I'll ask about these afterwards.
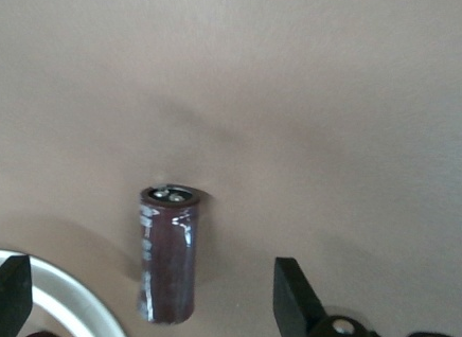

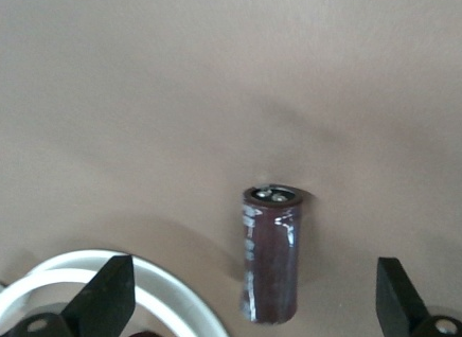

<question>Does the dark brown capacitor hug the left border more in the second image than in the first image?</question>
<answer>no</answer>
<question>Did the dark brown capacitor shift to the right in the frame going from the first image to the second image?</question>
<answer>yes</answer>
